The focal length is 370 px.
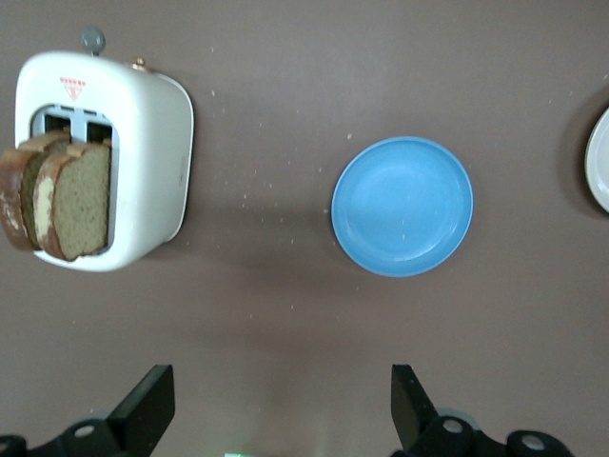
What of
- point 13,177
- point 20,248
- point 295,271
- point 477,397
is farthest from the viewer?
point 477,397

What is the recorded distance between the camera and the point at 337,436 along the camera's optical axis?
25.47 inches

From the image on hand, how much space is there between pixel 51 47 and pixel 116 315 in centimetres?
39.7

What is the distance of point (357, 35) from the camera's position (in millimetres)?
482

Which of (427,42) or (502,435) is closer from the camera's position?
(427,42)

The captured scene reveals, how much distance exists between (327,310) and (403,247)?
0.509ft

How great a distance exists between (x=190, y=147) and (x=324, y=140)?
0.186 m

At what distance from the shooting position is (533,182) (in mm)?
528

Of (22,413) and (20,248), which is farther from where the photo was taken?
(22,413)

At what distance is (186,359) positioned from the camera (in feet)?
1.999

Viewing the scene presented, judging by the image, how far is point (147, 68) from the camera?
49.4 centimetres

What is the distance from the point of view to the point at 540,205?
53.6cm

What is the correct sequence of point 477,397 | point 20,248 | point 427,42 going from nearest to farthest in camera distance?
point 20,248 → point 427,42 → point 477,397

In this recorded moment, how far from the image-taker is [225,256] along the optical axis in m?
0.562

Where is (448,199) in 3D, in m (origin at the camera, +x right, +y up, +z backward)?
(0.202, 0.048, -0.527)

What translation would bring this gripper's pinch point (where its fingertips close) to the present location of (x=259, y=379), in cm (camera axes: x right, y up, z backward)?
(-7.1, -18.4, -45.3)

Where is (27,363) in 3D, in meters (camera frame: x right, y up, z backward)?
(-0.472, -0.219, -0.616)

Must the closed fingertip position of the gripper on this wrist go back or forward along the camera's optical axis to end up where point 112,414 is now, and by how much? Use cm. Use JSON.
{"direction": "back", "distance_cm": 5.0}

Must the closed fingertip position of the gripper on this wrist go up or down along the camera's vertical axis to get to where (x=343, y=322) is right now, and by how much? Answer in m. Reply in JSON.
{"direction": "down", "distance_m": 0.080}

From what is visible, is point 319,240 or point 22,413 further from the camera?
point 22,413

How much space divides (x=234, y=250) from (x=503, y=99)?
437 mm

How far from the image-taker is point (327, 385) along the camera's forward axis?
2.032ft

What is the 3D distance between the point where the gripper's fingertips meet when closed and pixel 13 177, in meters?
0.296

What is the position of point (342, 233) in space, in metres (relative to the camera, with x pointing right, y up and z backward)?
(0.049, -0.001, -0.532)

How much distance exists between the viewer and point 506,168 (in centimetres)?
52.4

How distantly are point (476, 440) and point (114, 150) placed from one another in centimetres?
38.5

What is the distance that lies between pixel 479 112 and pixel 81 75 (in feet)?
1.570
